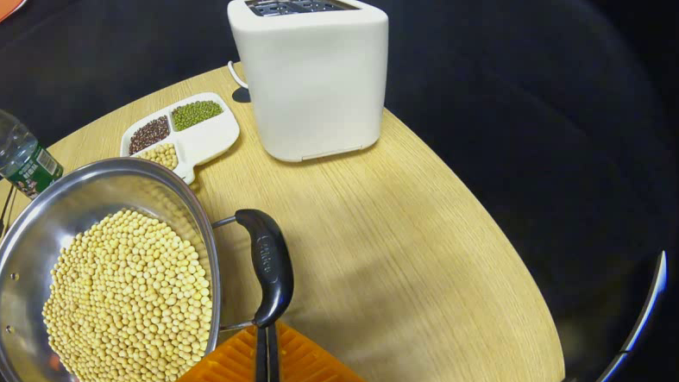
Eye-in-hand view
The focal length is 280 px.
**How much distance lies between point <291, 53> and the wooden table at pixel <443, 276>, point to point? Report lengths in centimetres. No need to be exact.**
Roughly 22 cm.

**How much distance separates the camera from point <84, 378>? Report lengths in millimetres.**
It's about 99 mm away.

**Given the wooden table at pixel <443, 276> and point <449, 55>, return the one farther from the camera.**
Point <449, 55> is further away.

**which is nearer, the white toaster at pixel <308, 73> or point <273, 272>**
Looks like point <273, 272>.

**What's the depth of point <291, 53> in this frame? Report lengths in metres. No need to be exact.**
Approximately 0.17 m.

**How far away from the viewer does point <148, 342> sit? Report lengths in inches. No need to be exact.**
Depth: 6 in.

